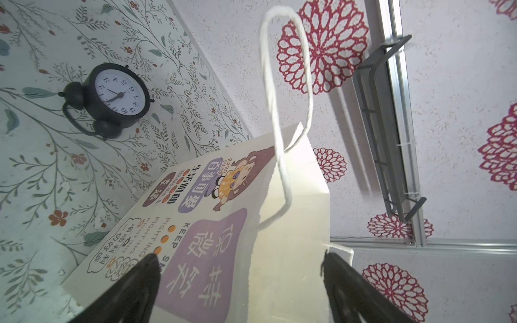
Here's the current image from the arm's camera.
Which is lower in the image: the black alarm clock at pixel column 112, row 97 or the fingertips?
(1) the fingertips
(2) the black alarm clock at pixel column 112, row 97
1
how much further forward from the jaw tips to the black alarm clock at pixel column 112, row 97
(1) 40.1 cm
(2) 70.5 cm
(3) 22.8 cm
3
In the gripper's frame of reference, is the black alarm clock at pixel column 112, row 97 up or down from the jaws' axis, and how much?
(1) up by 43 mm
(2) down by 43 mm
1
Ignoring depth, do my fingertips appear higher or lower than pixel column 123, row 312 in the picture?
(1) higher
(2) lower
1
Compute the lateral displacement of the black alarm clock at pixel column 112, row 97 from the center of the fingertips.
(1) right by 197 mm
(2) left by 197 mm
2
